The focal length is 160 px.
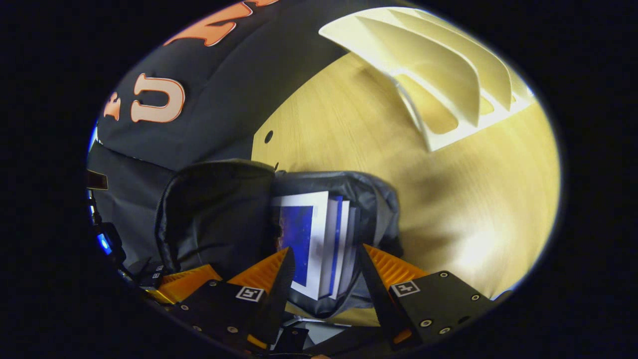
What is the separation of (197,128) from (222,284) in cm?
69.0

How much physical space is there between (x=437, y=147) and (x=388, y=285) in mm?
186

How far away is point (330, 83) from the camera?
340 mm

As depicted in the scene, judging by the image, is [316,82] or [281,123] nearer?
[316,82]

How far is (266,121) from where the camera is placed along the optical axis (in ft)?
1.889

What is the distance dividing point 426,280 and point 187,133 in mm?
814

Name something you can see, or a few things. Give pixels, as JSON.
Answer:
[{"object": "grey fabric schoolbag", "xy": [344, 184]}, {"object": "books", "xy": [319, 240]}]

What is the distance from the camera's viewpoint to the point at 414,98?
183 millimetres

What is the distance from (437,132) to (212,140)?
77.8 cm

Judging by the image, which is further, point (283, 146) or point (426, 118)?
point (283, 146)

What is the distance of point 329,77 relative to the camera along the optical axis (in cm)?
35.4

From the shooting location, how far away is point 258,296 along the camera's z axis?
0.201 feet

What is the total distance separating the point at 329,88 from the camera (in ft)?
1.112

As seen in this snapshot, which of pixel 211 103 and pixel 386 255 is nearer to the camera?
pixel 386 255

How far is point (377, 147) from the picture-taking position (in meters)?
0.222

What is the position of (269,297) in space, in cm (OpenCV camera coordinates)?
(-2.9, 7.7, 6.8)

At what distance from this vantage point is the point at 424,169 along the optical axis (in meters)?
0.169

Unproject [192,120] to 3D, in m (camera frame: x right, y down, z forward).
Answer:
(-0.500, -0.281, 0.428)
